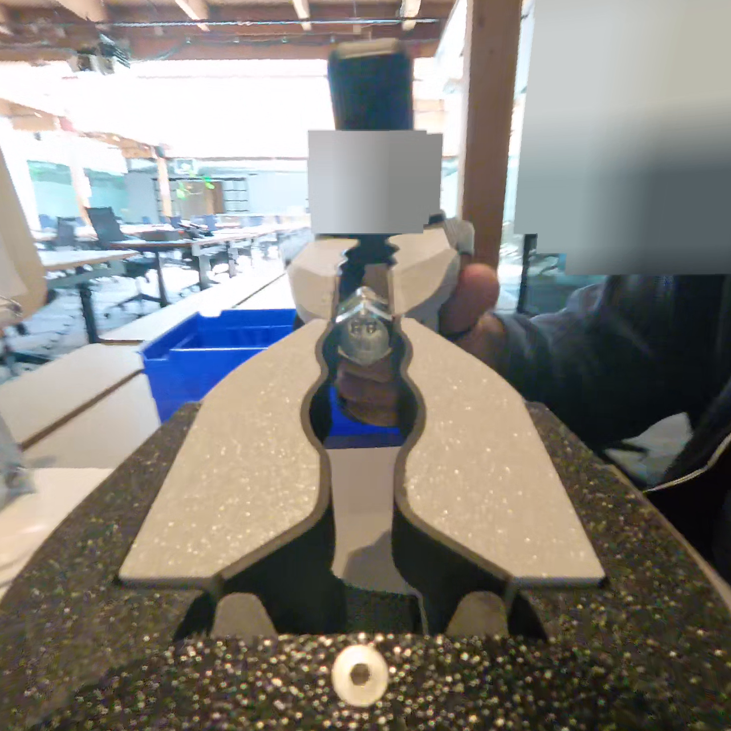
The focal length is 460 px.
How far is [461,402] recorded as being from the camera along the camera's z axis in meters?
0.09

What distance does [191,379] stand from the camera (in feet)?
1.50

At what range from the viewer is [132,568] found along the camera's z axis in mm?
63

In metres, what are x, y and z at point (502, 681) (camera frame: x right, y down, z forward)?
(0.014, 0.033, 0.048)

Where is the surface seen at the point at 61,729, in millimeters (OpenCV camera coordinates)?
(-30, 36, 45)

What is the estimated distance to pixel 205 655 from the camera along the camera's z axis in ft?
0.17

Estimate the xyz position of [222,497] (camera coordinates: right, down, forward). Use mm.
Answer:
(-23, 21, 73)

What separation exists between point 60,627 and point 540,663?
0.06m

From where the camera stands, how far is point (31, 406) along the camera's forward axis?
1.884ft

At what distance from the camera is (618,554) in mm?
65

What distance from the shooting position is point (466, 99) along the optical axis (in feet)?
5.77

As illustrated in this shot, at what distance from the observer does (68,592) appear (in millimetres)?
60

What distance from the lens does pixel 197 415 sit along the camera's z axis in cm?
9.0
